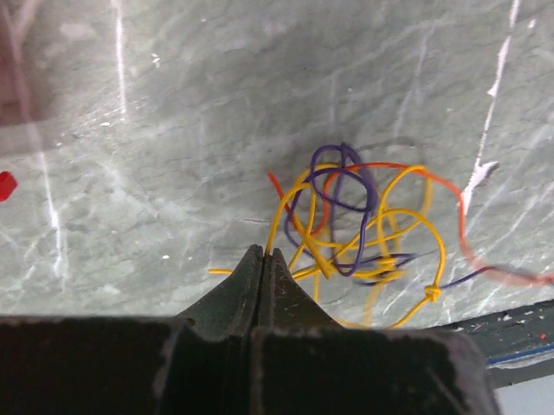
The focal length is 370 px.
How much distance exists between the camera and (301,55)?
0.13m

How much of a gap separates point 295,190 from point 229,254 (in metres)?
0.05

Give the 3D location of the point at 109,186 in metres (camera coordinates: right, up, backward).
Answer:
(-0.065, 0.008, -0.147)

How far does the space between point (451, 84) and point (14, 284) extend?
0.676 feet

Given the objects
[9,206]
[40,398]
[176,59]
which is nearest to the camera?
[40,398]

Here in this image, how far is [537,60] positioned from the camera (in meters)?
0.14

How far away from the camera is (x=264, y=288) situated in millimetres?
99

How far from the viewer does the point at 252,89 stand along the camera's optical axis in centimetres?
13.2

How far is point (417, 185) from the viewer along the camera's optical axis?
0.17 m

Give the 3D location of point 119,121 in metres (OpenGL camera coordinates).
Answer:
(-0.055, 0.030, -0.131)

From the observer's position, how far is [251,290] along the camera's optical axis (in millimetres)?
96

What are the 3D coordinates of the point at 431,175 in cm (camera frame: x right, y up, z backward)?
(7.1, 1.5, -17.0)

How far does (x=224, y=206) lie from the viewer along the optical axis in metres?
0.16

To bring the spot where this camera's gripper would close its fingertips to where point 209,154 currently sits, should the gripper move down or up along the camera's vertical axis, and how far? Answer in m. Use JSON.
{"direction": "up", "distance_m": 0.039}

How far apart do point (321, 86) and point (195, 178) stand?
0.06 m

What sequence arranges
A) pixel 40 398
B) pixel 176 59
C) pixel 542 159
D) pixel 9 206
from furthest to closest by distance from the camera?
pixel 542 159 > pixel 9 206 > pixel 176 59 > pixel 40 398

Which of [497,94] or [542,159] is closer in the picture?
[497,94]

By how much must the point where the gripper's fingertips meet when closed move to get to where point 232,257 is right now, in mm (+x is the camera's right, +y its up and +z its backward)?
(-18, -6, -32)

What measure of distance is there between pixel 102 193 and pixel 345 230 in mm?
109

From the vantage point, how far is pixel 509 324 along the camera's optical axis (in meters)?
0.27

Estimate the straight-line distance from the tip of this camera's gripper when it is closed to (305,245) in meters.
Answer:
0.04

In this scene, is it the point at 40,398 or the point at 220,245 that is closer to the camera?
the point at 40,398

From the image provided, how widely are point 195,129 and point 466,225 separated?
5.78 inches

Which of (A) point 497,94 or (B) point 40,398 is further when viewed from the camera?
(A) point 497,94

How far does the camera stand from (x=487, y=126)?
158 mm

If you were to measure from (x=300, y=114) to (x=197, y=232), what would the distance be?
6.9 cm

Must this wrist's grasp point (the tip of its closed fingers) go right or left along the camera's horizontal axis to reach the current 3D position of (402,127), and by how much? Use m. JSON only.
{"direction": "right", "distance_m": 0.055}
